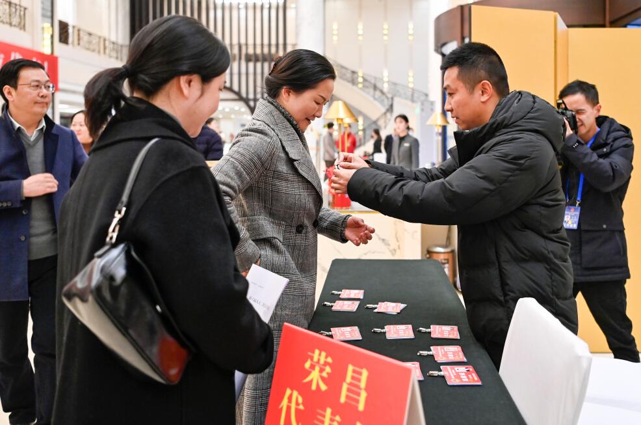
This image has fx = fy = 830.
the white paper document at (261,301) measured length	32 cm.
measured distance the white paper document at (261,301) to the badge lanyard at (580,178)	186 cm.
the black leather handbag at (129,304) real-world length	45 cm.
the red badge card at (461,375) actual length	10 cm.
